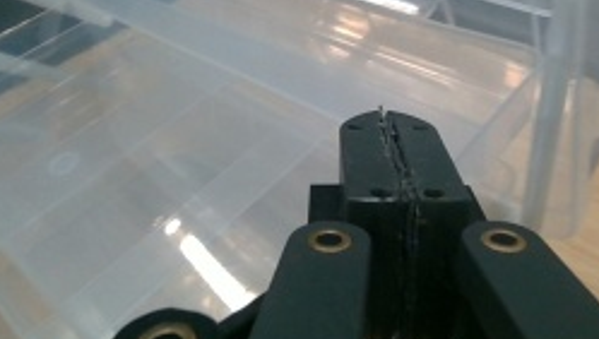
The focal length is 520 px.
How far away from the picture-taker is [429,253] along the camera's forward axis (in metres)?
0.084

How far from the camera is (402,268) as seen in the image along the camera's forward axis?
8.5 centimetres

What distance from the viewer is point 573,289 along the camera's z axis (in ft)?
0.205

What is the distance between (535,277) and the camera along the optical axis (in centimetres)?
6.5

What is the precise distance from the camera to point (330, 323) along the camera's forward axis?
0.196 feet

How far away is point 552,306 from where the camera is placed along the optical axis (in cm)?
6.0

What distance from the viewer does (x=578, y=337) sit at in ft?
0.181

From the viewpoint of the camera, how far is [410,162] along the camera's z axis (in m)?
0.096
